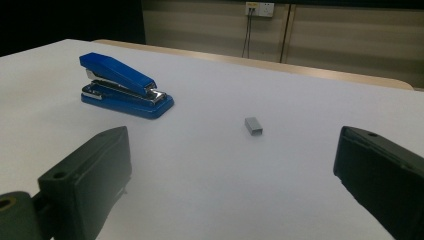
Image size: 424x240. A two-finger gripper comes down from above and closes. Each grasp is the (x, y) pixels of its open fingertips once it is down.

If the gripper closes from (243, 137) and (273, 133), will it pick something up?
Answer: No

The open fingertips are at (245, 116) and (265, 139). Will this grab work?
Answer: Yes

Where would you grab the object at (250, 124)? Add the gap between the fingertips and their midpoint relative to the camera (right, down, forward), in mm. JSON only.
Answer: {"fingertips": [[238, 129], [267, 125]], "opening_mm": 35, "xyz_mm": [49, 8, 250]}

